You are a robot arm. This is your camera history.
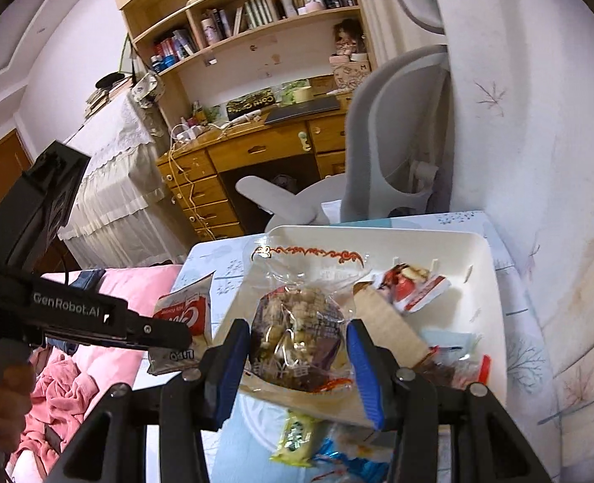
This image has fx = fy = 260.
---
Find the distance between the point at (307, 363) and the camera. 10.1cm
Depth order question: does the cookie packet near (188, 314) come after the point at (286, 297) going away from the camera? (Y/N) Y
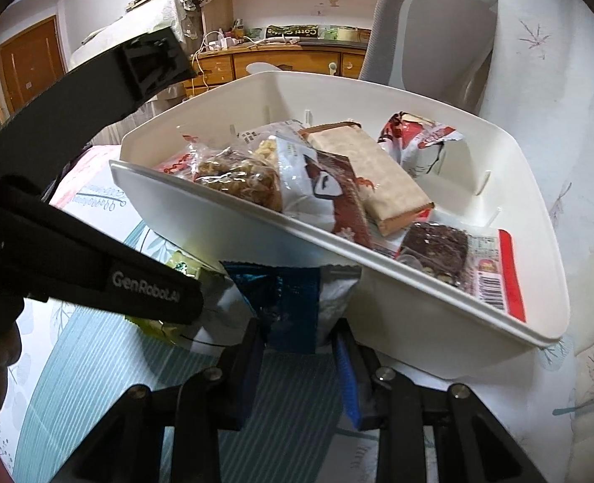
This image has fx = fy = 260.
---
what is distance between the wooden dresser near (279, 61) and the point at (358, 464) 121.2cm
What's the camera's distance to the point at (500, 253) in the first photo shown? 34.0cm
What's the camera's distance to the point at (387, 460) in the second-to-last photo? 18.2cm
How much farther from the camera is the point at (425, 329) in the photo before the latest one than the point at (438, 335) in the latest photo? 18.5cm
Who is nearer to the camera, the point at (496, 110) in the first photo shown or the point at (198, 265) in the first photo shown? the point at (496, 110) in the first photo shown
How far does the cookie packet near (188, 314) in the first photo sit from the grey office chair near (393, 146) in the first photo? 46.4cm
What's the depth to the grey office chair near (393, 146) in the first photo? 46.0cm
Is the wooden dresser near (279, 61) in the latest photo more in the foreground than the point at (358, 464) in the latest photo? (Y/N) N
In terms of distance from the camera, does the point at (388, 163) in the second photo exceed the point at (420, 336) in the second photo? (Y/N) Y
